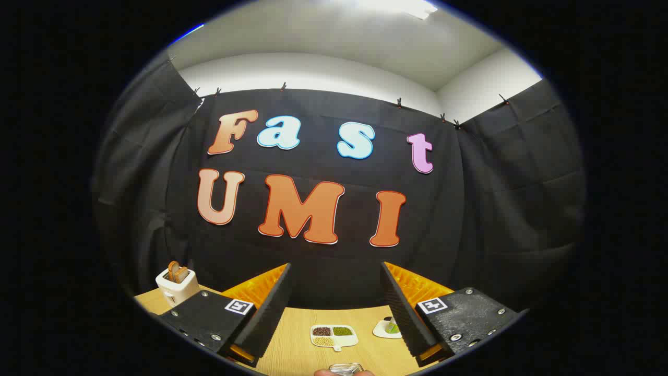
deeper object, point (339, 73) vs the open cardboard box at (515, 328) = No open cardboard box in view.
distance from camera to point (457, 115) = 1366 mm.
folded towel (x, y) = No folded towel in this image.
